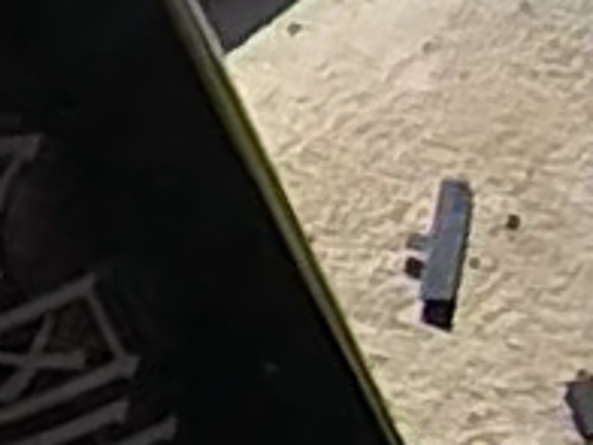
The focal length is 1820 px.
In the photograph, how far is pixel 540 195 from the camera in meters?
0.430

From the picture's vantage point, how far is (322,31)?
0.458 metres

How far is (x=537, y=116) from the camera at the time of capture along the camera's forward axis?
1.446ft

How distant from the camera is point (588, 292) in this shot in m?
0.417

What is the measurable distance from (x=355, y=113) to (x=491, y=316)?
0.064 metres

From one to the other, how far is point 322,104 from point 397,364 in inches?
2.82

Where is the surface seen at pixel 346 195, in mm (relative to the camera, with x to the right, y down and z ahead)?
(12, -6, 434)

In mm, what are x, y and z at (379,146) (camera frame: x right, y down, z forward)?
(20, -18, 440)

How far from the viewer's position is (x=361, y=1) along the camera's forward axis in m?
0.462

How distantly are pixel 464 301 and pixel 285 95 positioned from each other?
71 mm

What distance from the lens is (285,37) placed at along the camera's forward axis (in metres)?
0.458

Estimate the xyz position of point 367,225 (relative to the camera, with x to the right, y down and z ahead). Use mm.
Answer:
(17, 1, 431)

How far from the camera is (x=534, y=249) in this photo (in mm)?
423

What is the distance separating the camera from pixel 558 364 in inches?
16.07

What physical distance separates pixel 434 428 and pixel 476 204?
2.23 inches

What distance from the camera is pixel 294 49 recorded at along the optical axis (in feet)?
1.492
